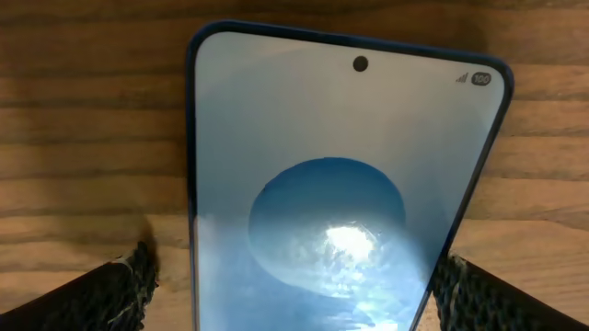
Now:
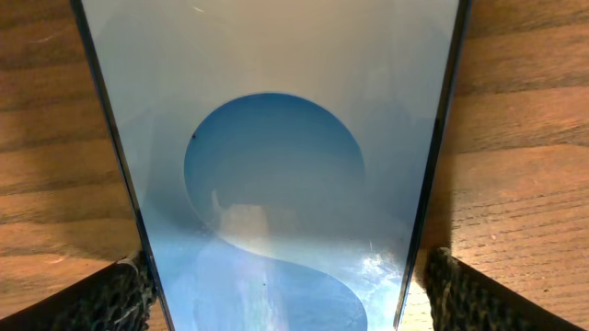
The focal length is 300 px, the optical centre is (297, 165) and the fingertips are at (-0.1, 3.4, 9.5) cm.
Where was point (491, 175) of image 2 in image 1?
[489, 238]
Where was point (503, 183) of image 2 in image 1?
[497, 245]
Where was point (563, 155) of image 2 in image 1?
[544, 229]
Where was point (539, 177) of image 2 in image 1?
[524, 244]
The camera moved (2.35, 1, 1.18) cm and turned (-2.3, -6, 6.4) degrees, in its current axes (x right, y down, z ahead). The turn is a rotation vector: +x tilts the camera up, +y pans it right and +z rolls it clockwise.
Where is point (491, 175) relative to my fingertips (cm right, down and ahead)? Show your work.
Match in image 1: (489, 238)
Lens distortion: small
Corrected for the turn = (489, 238) rotated by (2.3, 6, -6.4) degrees = (542, 205)
Shift in x = 542 - 491 = 51 px
Pixels from centre = 542 - 297 = 245 px
Depth = (focal length × move right - pixels from centre × move ahead) / shift = (300 × 2.35 - 245 × 1.18) / 51 = (705 - 289.1) / 51 = 415.9 / 51 = 8.2 cm
Right of the camera = (x - centre x) × depth / focal length = (491 - 297) × 8.2 / 300 = 5.3 cm
Down from the camera = (y - centre y) × depth / focal length = (175 - 165) × 8.2 / 300 = 0.3 cm
From the fingertips = (right, down, depth) - fingertips = (5.3, 0.3, 8.2) - (-0.1, 3.4, 9.5) = (5.4, -3.1, -1.3) cm
If I closed now, would that point be between the fingertips? no
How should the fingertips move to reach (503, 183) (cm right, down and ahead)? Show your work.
Match in image 1: (497, 245)
Lens distortion: small
Corrected for the turn = (497, 245) rotated by (2.3, 6, -6.4) degrees = (552, 212)
Shift in x = 552 - 503 = 49 px
Pixels from centre = 552 - 297 = 255 px
Depth = (focal length × move right - pixels from centre × move ahead) / shift = (300 × 2.35 - 255 × 1.18) / 49 = (705 - 300.9) / 49 = 404.1 / 49 = 8.2 cm
Right of the camera = (x - centre x) × depth / focal length = (503 - 297) × 8.2 / 300 = 5.6 cm
Down from the camera = (y - centre y) × depth / focal length = (183 - 165) × 8.2 / 300 = 0.5 cm
From the fingertips = (right, down, depth) - fingertips = (5.6, 0.5, 8.2) - (-0.1, 3.4, 9.5) = (5.7, -2.9, -1.3) cm
If I closed now, would that point be between the fingertips? no
